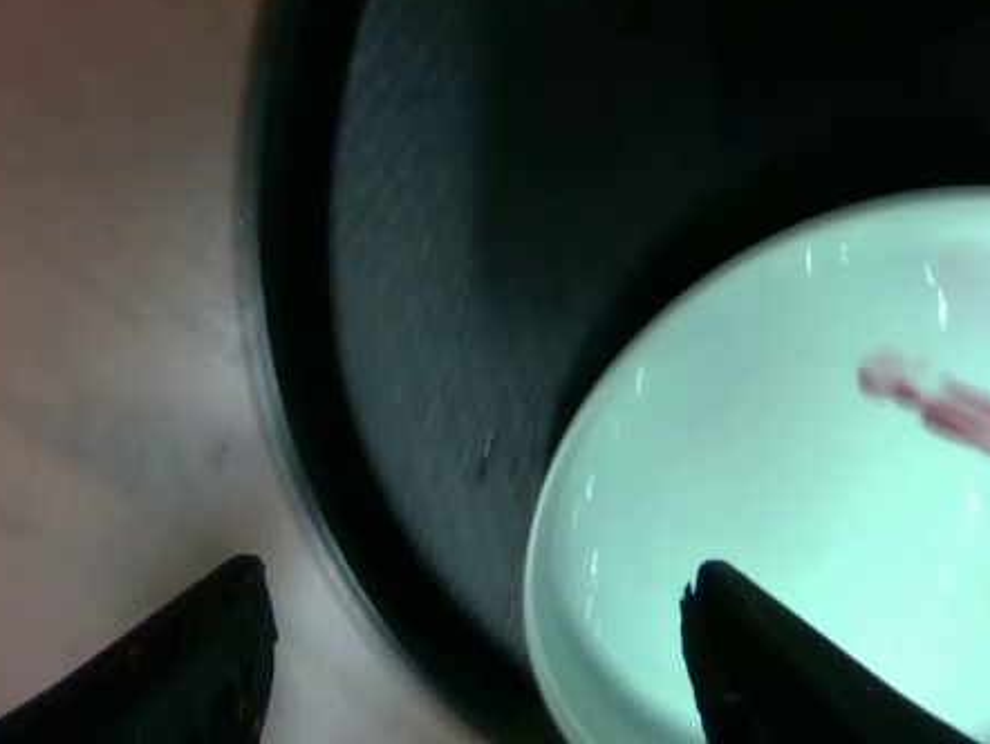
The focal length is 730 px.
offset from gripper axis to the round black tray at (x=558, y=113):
right 0.02 m, up 0.05 m
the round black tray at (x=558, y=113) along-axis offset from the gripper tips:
0.09 m
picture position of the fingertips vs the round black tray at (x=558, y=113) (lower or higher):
lower
